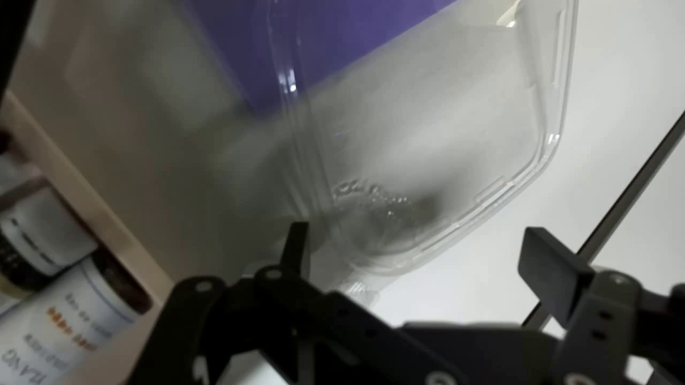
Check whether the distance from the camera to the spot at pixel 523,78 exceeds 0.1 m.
yes
